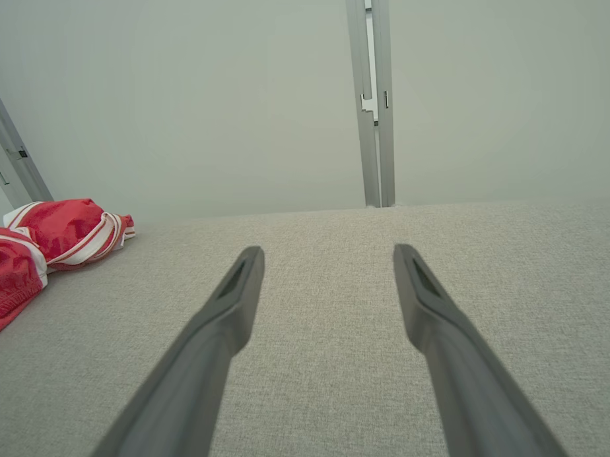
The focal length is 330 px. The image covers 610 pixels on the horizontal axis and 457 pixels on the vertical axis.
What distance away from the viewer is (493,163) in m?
0.698

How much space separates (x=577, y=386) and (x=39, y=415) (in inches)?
15.89

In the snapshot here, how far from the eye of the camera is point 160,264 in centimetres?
43.6

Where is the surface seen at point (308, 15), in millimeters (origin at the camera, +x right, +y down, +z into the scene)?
(8, -429, 649)

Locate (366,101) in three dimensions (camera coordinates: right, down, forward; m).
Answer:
(0.136, -0.277, 0.708)

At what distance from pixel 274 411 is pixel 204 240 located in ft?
0.995

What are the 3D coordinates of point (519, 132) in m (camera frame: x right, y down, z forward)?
(0.447, -0.200, 0.656)

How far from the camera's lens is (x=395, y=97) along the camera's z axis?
27.19 inches

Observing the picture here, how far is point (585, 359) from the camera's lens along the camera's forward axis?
0.216 metres

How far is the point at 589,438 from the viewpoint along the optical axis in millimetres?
175

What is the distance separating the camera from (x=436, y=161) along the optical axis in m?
0.729

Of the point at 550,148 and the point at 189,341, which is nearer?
the point at 189,341

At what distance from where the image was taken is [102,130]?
2.842 ft

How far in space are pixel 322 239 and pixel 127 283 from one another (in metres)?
0.248

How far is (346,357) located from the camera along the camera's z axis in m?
0.253

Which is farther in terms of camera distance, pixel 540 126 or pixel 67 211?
pixel 540 126

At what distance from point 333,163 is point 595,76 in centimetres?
53.7

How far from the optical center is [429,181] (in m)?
0.756

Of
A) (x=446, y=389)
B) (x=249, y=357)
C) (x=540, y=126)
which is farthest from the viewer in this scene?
(x=540, y=126)

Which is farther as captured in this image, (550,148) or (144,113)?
(144,113)

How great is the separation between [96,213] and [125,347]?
252mm

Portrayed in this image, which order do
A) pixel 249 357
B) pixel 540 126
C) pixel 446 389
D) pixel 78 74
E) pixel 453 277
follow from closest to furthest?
1. pixel 446 389
2. pixel 249 357
3. pixel 453 277
4. pixel 540 126
5. pixel 78 74

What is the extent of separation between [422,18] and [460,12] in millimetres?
68
